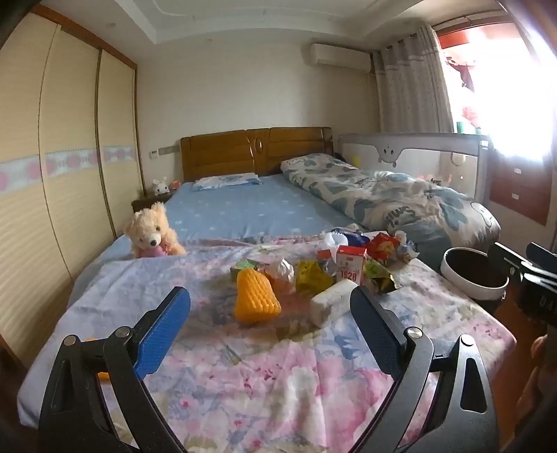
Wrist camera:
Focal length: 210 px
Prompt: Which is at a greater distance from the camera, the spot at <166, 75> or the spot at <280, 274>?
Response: Seen from the camera, of the spot at <166, 75> and the spot at <280, 274> the further one is the spot at <166, 75>.

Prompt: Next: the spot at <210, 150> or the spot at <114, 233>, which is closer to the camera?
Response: The nearer to the camera, of the spot at <210, 150> and the spot at <114, 233>, is the spot at <114, 233>.

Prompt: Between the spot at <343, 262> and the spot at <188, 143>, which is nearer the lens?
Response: Between the spot at <188, 143> and the spot at <343, 262>, the one more in the foreground is the spot at <343, 262>.

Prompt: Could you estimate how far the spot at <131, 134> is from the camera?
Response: The spot at <131, 134> has a depth from the camera of 2.03 meters.

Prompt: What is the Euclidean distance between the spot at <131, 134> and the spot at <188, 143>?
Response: From the spot at <131, 134> to the spot at <188, 143> it is 0.76 meters.

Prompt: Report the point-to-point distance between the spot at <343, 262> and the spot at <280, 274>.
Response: The vector from the spot at <343, 262> to the spot at <280, 274> has a length of 0.11 meters.

